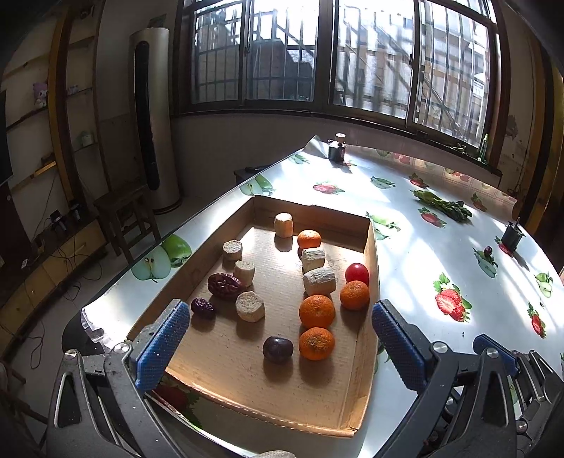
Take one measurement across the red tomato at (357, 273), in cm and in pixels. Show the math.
Physical span ≈ 2.9 cm
Endpoints: (345, 271), (369, 275)
Span in pixels = √((369 − 345)² + (275 − 271)²) = 24 px
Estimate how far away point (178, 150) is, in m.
1.76
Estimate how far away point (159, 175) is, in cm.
157.3
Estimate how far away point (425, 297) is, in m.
0.24
